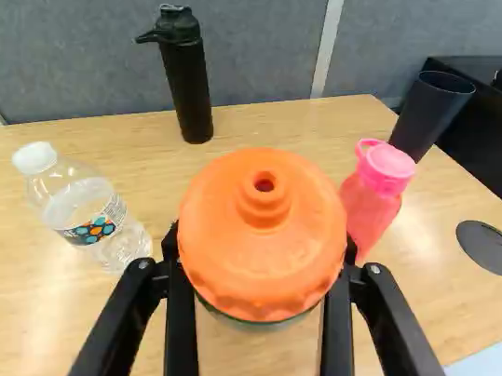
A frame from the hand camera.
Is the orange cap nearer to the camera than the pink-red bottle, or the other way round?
the orange cap
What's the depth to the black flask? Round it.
14 inches
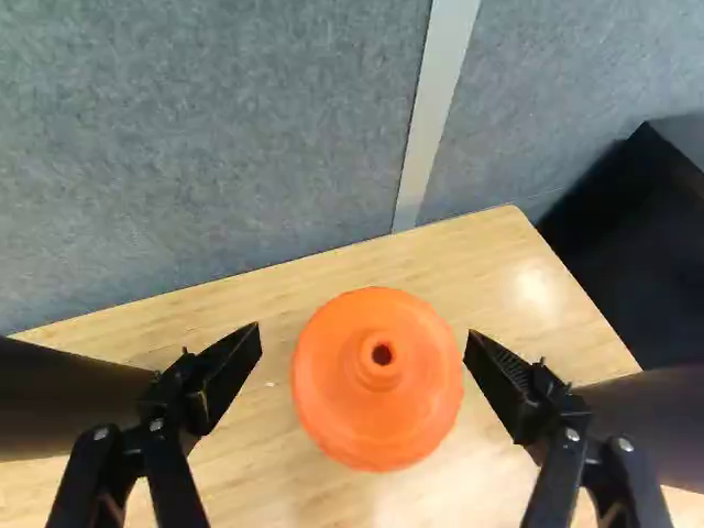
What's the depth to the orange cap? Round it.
3 inches
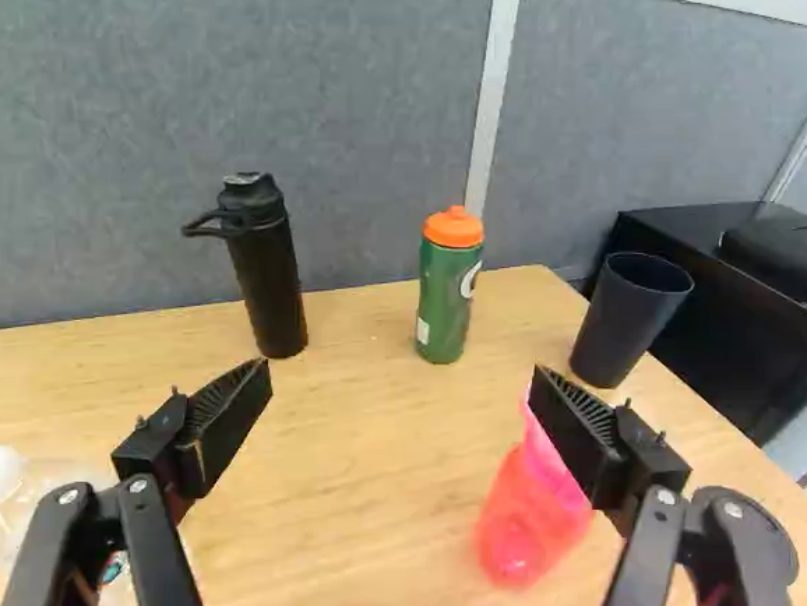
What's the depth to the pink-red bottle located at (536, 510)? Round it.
8 inches
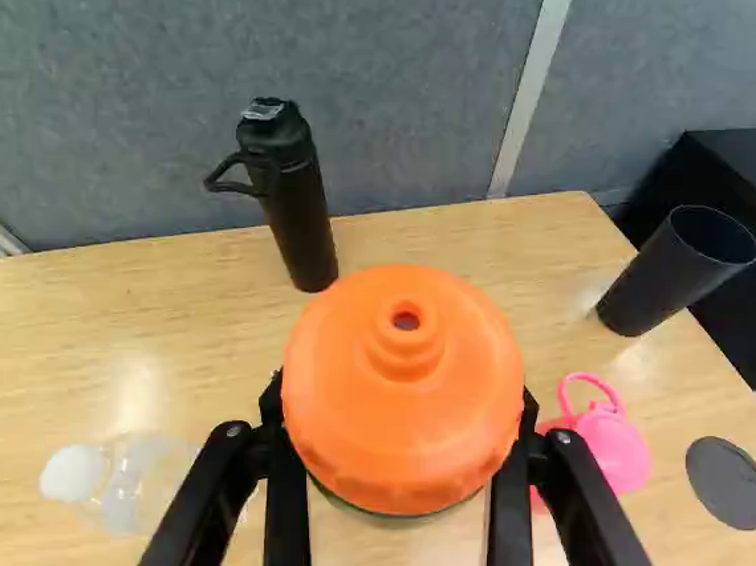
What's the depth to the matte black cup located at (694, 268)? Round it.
12 inches
